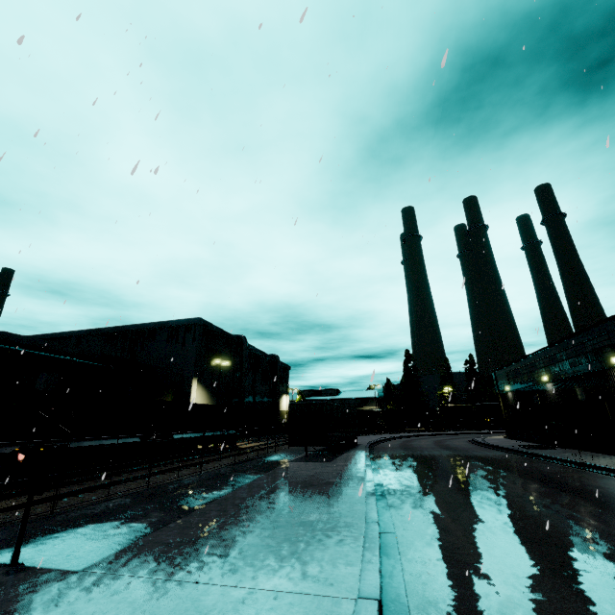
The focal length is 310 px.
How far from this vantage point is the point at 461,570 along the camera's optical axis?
582cm

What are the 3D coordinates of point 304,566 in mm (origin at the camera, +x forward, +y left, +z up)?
(5523, 60, -4652)

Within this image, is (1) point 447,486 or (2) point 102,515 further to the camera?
(1) point 447,486

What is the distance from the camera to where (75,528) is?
852cm

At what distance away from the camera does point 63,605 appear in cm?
449

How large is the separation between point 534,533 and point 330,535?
5116mm

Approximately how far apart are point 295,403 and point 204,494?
898 centimetres

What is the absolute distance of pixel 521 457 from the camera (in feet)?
70.5

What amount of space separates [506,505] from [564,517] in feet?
5.17

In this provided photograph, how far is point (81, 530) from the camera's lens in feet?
27.6

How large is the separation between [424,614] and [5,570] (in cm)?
738

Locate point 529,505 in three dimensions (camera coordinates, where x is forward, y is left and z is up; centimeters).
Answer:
(991, -717, -639)

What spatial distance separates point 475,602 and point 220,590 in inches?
157

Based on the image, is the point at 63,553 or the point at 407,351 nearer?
the point at 63,553

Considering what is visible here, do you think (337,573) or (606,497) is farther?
(606,497)

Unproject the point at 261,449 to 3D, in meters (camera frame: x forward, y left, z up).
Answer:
(28.30, 4.20, -13.04)

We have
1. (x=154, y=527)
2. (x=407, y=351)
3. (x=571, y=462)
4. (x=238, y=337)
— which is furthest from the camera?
(x=407, y=351)

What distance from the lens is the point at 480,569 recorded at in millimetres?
5844

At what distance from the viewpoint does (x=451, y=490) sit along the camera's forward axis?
12258mm

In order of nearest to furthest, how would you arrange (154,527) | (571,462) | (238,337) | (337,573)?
1. (337,573)
2. (154,527)
3. (571,462)
4. (238,337)

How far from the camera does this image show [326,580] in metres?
5.01

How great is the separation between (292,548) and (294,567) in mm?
900

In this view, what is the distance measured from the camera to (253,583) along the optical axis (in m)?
4.97
